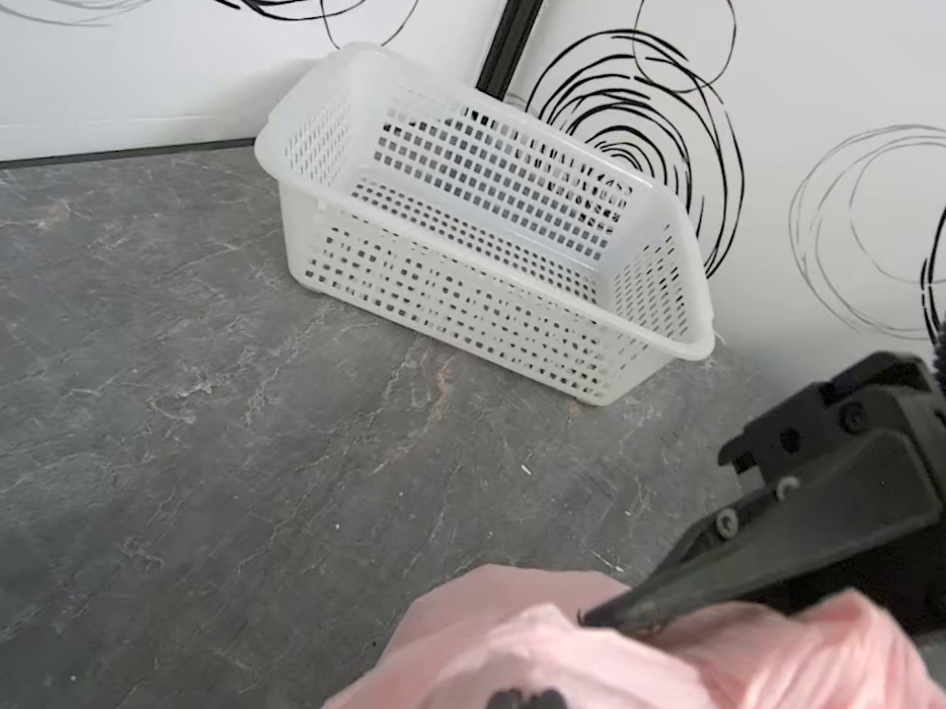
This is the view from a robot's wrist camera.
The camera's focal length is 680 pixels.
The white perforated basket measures 34.5 cm across.
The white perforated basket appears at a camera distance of 66.9 cm.
